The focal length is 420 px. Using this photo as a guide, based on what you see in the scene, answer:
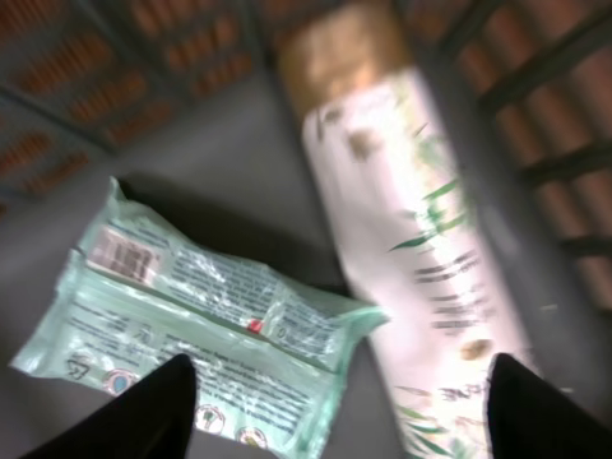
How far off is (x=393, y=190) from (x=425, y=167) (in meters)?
0.014

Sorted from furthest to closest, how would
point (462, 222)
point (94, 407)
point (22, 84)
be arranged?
point (94, 407) → point (462, 222) → point (22, 84)

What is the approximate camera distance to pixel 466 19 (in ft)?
0.473

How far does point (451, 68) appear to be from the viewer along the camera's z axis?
0.167 metres

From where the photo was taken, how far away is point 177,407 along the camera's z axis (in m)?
0.088

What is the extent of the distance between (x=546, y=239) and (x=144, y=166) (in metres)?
0.175

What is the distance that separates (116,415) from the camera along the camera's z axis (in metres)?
0.071

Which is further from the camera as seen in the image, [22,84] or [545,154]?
[545,154]

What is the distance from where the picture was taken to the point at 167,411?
0.274 ft

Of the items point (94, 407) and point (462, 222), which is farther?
point (94, 407)

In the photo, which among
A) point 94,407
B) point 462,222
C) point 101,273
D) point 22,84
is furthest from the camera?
point 94,407

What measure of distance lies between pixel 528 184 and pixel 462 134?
3.5 centimetres

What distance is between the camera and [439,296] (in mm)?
146

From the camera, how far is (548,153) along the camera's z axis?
0.480 feet

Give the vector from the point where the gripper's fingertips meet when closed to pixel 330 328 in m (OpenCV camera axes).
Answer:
(0.004, 0.004, 0.066)

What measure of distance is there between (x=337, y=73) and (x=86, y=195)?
0.116 meters

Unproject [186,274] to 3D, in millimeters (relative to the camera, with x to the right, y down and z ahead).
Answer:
(-46, 18, 165)

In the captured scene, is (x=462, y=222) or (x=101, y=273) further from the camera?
(x=101, y=273)

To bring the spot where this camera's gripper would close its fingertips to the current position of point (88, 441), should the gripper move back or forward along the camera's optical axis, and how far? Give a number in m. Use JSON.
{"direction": "back", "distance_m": 0.032}

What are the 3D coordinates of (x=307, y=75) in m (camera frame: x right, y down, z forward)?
(0.001, -0.055, 0.148)

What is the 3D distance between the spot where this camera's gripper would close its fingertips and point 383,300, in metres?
0.069

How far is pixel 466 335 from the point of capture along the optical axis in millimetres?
147

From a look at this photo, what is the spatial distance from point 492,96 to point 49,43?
146 mm

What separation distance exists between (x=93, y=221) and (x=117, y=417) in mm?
127

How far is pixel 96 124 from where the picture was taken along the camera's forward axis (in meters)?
0.149

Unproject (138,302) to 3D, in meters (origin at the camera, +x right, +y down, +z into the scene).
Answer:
(-0.065, 0.028, 0.165)

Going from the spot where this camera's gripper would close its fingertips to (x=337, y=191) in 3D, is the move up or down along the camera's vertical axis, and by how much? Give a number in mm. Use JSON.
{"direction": "up", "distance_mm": 48}
